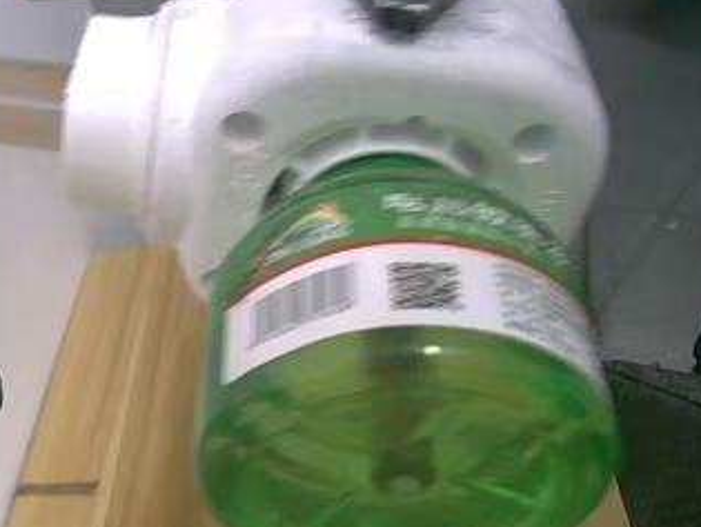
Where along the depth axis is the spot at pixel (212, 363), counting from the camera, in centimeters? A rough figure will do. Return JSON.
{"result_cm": 9}

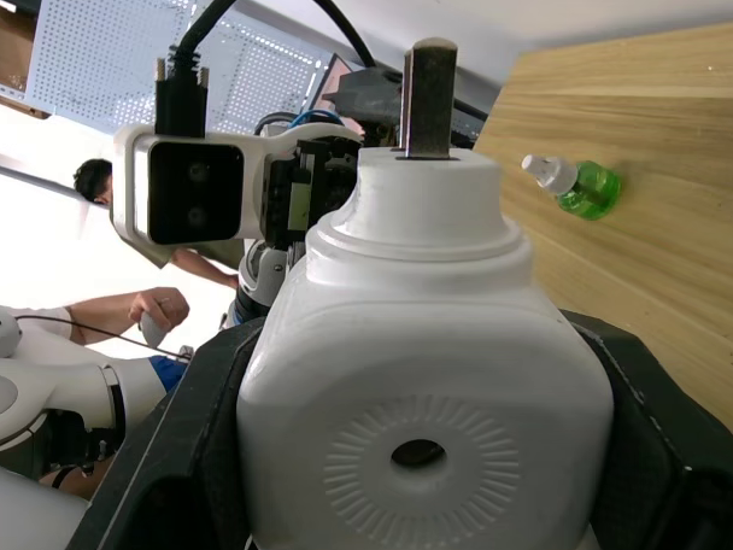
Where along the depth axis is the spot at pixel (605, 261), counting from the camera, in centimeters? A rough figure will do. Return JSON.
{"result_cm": 40}

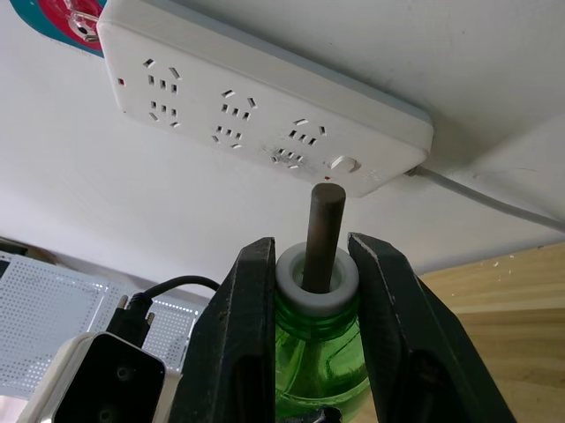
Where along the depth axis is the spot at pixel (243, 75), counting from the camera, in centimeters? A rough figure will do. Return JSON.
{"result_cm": 15}

